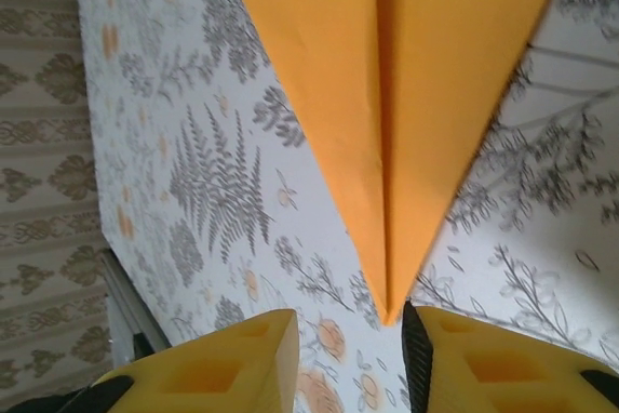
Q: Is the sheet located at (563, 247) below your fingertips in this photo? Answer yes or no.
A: no
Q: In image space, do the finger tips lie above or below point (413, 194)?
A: below
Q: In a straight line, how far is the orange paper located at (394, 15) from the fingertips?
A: approximately 8.7 centimeters
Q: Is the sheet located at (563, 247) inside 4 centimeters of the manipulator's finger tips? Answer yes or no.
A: no
